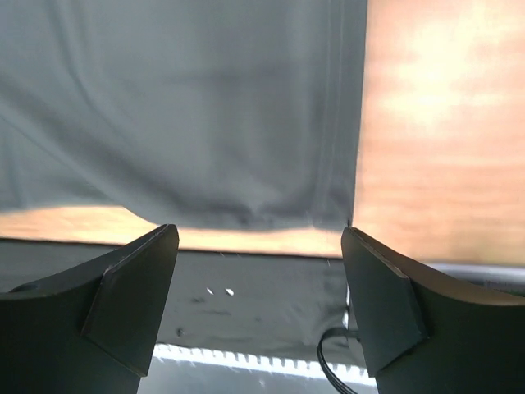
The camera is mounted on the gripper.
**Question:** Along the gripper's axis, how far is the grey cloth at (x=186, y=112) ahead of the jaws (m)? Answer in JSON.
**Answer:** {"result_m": 0.09}

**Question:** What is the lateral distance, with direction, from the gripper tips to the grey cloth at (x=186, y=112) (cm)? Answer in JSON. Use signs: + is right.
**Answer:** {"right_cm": -5}

